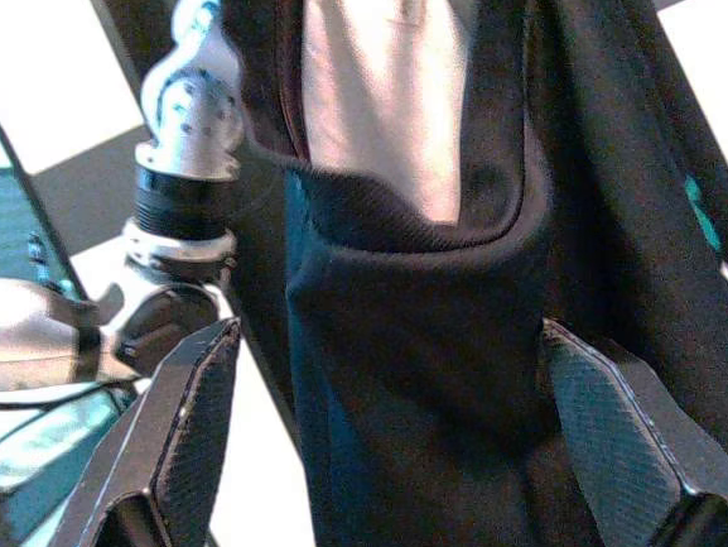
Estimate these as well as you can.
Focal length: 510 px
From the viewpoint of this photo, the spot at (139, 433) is 75 mm away.
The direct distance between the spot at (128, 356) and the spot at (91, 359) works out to 21 mm.
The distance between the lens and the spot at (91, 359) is 305 mm.
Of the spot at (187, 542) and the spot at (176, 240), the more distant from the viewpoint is the spot at (176, 240).
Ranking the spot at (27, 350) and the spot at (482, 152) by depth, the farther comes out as the spot at (27, 350).
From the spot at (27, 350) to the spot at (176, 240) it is 104 mm.
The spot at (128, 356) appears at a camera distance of 316 mm.
